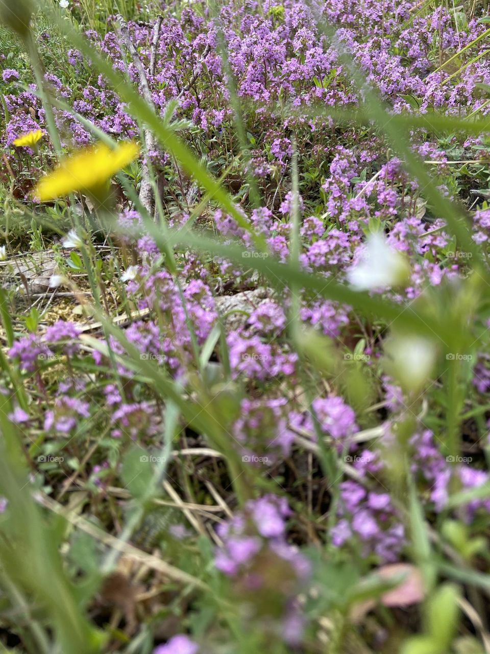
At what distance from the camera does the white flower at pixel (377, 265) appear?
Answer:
I'd say 0.178 m.
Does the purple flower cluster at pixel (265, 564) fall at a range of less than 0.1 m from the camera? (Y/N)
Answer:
N
